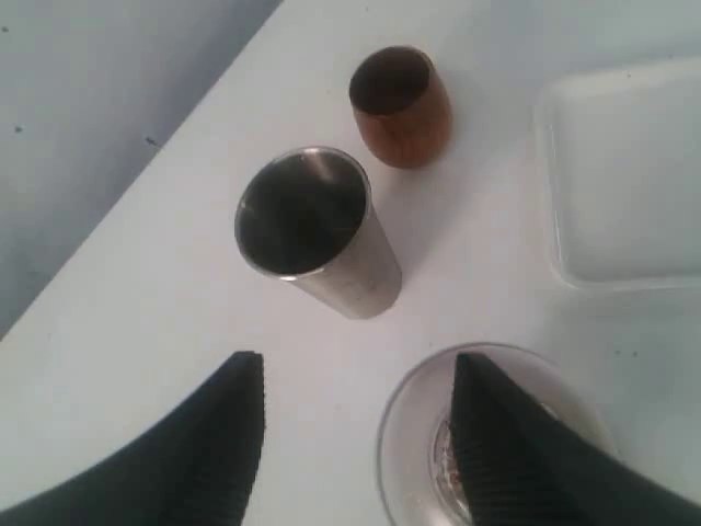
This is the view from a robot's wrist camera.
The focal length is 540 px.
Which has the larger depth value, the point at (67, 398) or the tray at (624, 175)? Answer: point at (67, 398)
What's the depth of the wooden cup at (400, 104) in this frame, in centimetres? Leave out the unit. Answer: 43.0
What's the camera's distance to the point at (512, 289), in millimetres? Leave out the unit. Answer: 396
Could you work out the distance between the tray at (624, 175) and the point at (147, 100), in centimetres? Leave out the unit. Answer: 48.1
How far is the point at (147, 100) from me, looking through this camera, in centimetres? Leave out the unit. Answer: 59.9
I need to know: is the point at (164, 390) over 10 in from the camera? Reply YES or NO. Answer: YES
